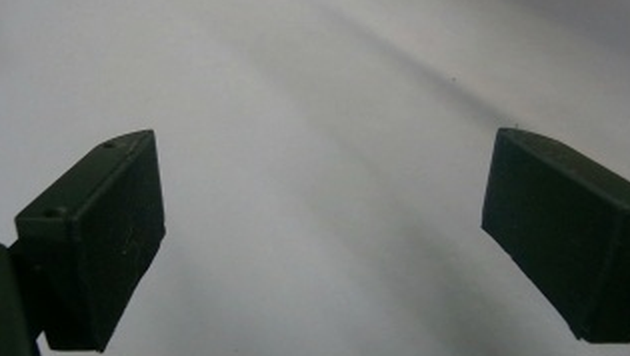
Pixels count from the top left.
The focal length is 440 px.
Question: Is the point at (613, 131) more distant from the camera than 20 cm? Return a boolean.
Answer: False

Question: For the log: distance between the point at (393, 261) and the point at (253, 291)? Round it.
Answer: Around 5 cm.

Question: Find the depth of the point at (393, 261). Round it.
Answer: Around 14 cm.

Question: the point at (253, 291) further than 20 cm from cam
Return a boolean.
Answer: False

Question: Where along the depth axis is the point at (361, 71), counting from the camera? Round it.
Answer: Around 17 cm.

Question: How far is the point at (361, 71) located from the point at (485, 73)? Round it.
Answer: Around 5 cm.

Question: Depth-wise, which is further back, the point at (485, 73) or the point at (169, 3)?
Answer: The point at (169, 3).

